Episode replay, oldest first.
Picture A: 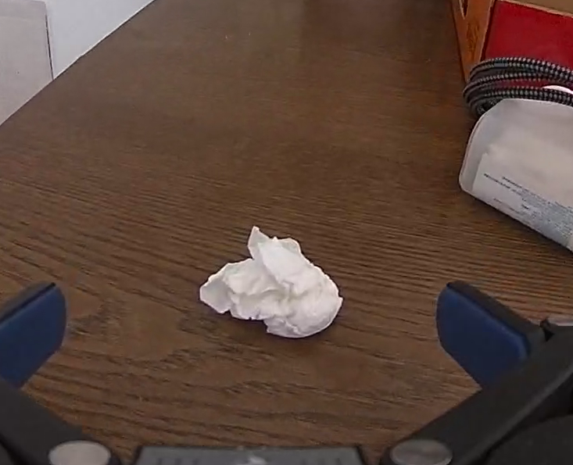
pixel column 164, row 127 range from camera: 0.28 m
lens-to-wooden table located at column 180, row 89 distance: 0.31 m
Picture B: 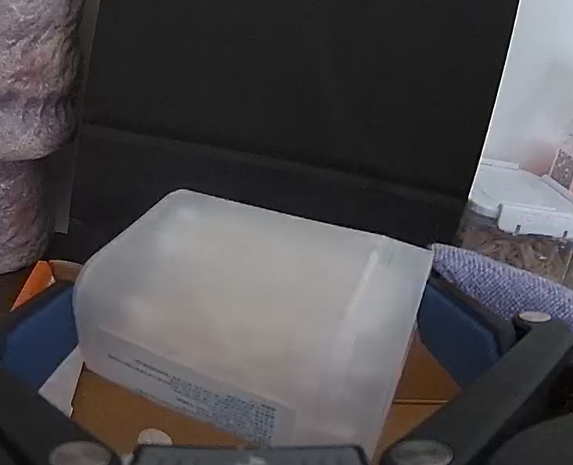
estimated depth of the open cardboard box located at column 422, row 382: 0.36 m
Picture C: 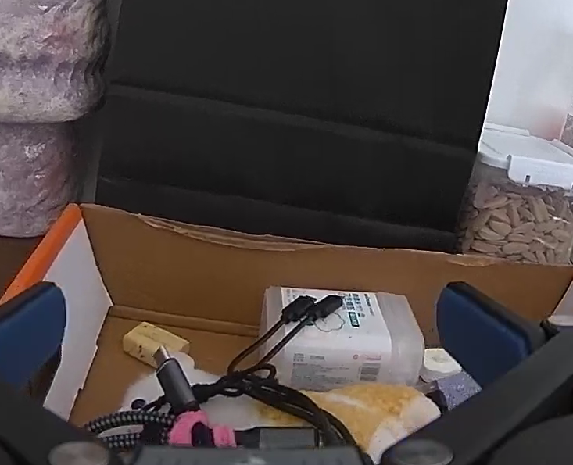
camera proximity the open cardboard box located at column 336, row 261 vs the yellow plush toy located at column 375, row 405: The yellow plush toy
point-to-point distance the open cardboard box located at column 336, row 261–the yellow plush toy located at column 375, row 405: 0.12 m
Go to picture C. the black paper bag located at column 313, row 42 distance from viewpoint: 0.36 m
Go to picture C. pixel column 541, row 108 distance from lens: 0.49 m
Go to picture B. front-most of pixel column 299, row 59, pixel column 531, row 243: Pixel column 299, row 59
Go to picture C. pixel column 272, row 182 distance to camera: 0.39 m
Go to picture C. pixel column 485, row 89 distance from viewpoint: 0.36 m
